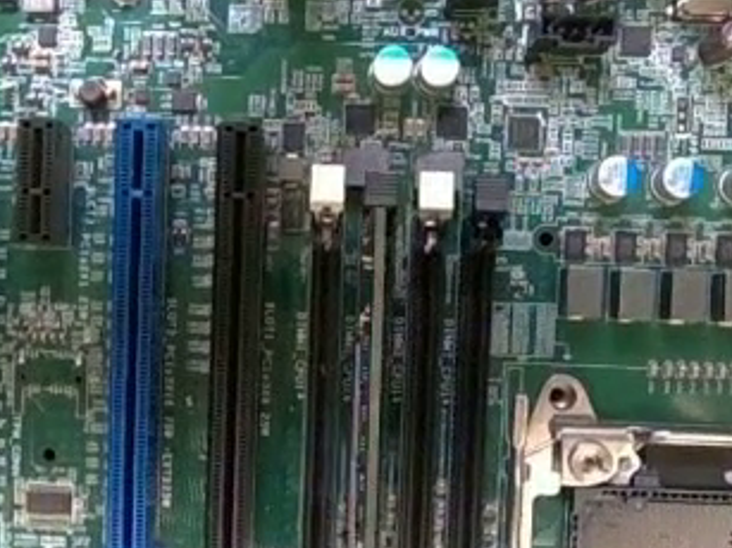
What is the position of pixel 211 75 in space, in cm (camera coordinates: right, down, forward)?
(-3.3, -4.1, 19.7)

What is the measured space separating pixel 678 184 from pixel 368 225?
6.1cm

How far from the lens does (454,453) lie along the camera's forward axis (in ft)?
0.635

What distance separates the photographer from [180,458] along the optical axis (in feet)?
0.635

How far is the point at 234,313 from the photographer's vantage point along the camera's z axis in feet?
0.615

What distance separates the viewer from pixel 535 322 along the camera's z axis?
0.197 metres

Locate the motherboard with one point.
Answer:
(48, 341)

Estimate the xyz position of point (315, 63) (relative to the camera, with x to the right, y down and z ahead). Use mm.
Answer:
(-11, -43, 198)

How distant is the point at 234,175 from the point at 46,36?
0.051 meters

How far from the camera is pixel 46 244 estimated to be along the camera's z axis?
0.634ft

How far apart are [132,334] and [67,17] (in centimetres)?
6.8

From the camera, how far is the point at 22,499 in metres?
0.192

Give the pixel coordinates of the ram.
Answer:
[370,484]

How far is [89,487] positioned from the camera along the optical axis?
19.3cm

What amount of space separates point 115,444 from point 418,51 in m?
0.102

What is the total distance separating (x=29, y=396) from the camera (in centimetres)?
19.3
